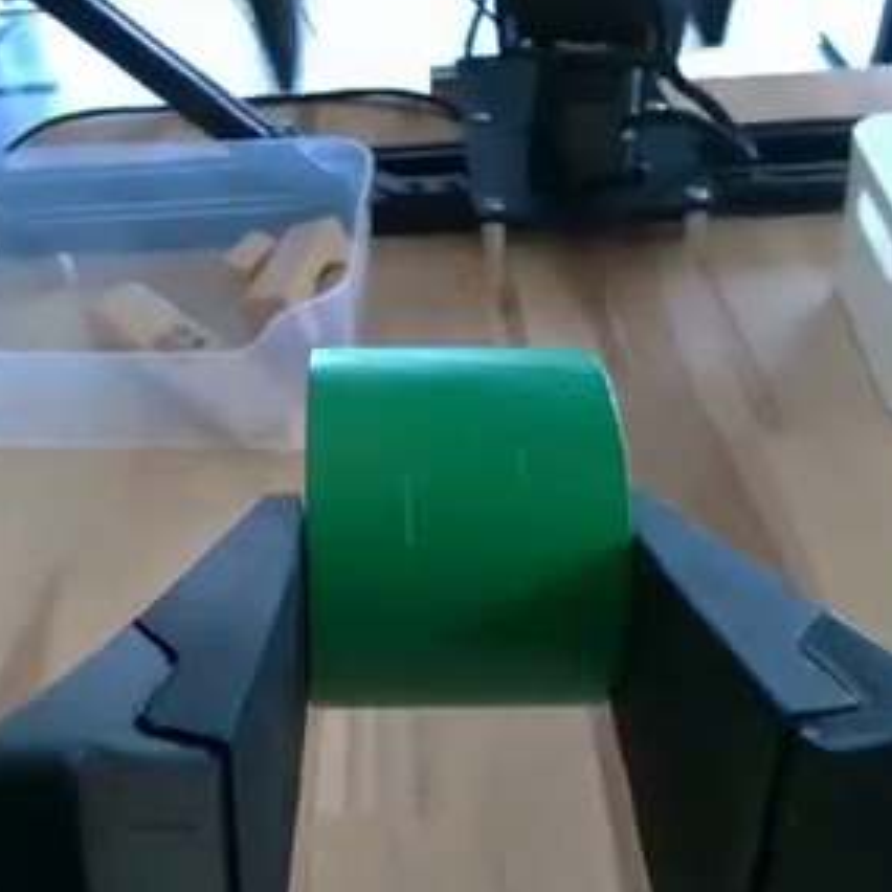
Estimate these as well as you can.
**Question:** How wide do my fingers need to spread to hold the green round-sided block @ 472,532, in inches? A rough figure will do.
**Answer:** 1 in.

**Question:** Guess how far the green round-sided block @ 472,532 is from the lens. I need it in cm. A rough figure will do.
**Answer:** 9 cm.

